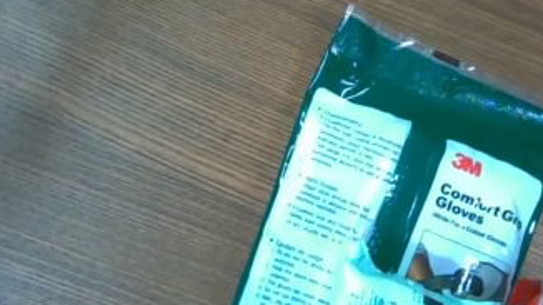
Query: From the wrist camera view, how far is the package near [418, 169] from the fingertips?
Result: About 19.0 cm.
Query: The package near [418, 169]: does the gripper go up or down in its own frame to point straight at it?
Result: Down.
